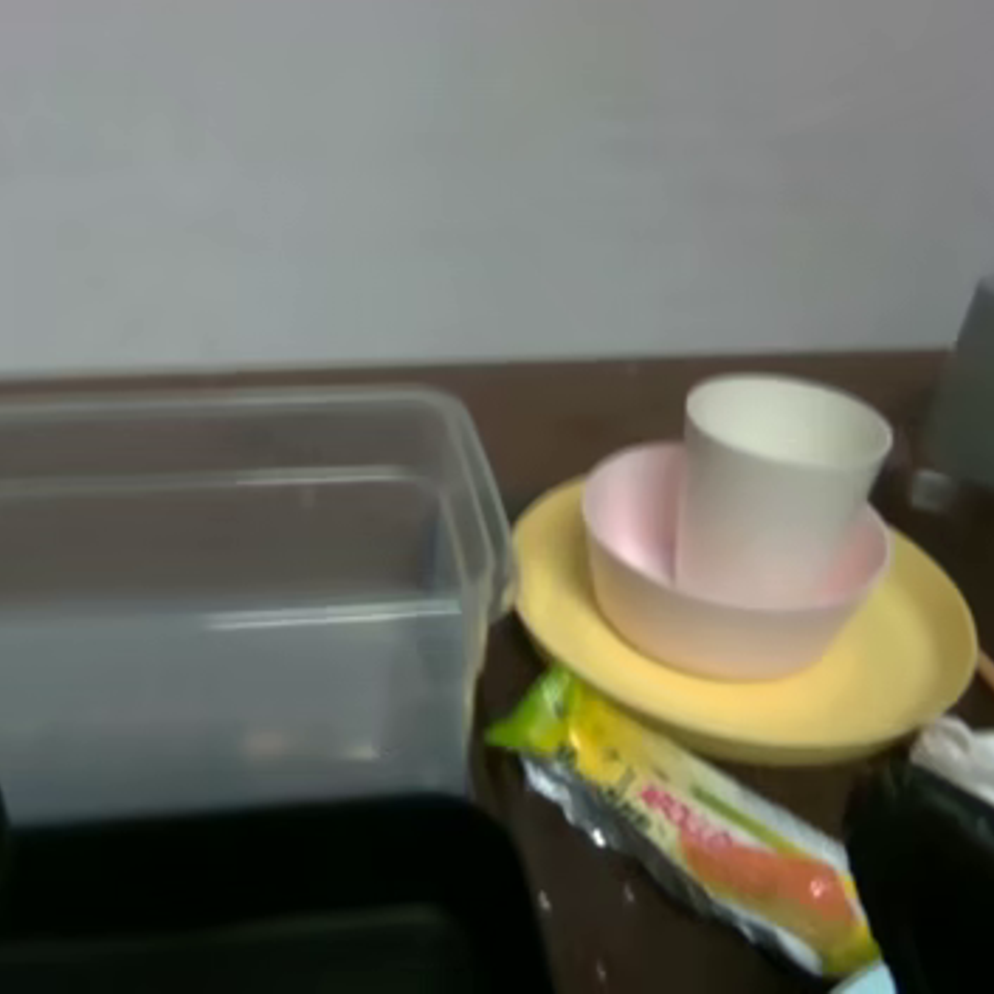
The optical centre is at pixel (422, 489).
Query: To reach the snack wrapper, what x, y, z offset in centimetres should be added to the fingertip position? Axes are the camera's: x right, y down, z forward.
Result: [9.9, 8.0, 18.6]
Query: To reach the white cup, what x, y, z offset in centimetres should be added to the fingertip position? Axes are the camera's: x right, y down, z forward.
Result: [15.4, -5.6, 27.4]
